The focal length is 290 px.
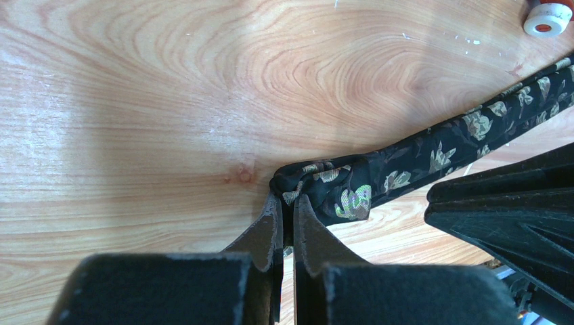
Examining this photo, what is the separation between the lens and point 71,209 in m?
0.11

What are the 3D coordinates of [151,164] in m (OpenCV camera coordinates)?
(-0.057, 0.000, 0.118)

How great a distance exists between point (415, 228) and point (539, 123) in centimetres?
17.9

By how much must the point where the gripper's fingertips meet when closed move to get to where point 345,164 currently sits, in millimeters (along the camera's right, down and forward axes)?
(31, -18, 12)

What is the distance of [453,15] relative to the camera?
0.19 m

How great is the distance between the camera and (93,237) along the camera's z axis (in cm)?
11.4

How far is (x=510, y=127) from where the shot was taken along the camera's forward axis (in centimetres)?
24.9

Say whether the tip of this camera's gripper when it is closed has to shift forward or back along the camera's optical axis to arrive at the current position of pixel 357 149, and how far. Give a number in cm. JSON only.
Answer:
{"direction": "forward", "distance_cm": 2.8}

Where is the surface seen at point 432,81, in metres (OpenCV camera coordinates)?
(0.096, -0.057, 0.198)

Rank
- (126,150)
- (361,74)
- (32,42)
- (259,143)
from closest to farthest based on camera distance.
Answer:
1. (32,42)
2. (126,150)
3. (259,143)
4. (361,74)

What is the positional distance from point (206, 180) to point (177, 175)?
0.044 ft

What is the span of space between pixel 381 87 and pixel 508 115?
14.4 centimetres

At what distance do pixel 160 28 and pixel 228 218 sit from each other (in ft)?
0.28

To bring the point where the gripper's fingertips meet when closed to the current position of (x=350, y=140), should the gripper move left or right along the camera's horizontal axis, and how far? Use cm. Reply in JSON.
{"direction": "right", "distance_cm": 3.5}

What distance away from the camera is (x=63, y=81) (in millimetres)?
97

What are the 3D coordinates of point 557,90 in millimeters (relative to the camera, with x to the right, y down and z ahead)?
(261, -74, 285)

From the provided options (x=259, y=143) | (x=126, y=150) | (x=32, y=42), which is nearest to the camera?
(x=32, y=42)

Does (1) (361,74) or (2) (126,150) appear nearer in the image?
(2) (126,150)

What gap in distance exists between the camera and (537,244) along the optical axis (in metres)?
0.12

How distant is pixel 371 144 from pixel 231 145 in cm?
9.2

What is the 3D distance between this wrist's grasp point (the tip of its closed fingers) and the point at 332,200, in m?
0.02

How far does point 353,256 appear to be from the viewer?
0.08m

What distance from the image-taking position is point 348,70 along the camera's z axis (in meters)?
0.16

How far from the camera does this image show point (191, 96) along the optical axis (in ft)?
0.39

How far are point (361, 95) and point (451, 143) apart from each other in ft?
0.29

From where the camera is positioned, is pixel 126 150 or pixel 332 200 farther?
pixel 332 200

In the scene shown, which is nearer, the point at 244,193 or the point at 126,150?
the point at 126,150
